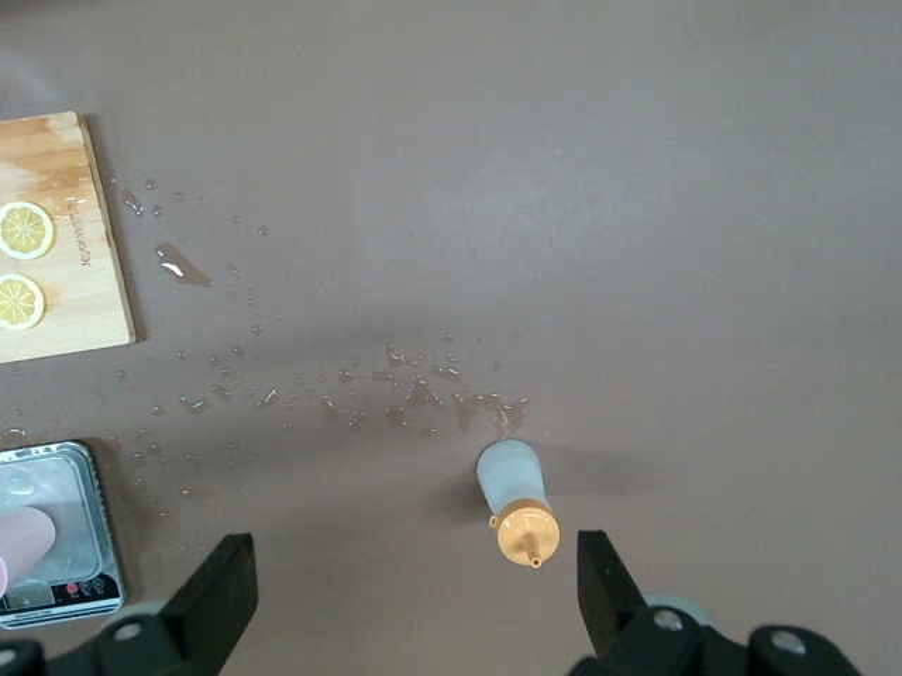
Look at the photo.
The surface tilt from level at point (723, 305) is 0 degrees.
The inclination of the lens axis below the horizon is 82 degrees.
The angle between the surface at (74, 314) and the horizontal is 1 degree.
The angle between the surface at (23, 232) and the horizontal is 1 degree.
